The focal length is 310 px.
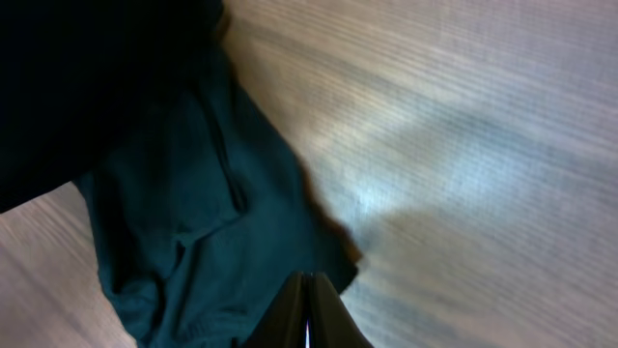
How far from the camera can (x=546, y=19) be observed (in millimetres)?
163

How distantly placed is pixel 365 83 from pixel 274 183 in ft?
0.273

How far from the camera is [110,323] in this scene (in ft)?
0.844

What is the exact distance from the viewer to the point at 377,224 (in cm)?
18.9

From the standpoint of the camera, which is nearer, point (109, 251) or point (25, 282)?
point (109, 251)

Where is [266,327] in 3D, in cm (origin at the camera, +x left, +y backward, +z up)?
(0.8, -6.1, -3.0)

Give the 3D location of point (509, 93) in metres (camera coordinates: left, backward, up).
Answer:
(-0.110, -0.168, 0.043)

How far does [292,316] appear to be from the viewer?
0.213 feet

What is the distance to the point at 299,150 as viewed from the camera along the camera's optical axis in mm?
205

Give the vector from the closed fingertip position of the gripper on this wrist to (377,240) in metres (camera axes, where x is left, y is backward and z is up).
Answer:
(-0.043, -0.094, -0.006)

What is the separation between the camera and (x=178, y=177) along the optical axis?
221mm

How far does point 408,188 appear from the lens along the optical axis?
18.3cm

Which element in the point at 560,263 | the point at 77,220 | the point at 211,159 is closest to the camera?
the point at 560,263

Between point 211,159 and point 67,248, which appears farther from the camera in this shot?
point 67,248

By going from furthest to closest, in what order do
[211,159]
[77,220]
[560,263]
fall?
[77,220] → [211,159] → [560,263]

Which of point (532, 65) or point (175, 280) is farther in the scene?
point (175, 280)

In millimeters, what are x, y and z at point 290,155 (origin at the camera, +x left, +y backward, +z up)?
(10, -205, 11)

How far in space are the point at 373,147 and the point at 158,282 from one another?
0.566ft

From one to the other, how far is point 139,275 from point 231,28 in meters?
0.188

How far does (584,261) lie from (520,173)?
2.04 inches

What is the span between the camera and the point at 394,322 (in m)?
0.184

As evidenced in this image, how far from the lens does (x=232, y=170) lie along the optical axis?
205 mm

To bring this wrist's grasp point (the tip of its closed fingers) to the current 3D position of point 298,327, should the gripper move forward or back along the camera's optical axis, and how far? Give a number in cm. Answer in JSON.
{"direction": "back", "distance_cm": 2.9}

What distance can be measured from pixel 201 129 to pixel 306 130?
0.073m

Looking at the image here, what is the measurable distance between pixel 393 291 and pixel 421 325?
24 mm

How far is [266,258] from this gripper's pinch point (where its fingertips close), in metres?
0.106

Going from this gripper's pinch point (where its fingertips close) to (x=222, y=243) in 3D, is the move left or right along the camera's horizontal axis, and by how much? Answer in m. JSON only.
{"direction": "left", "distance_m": 0.055}
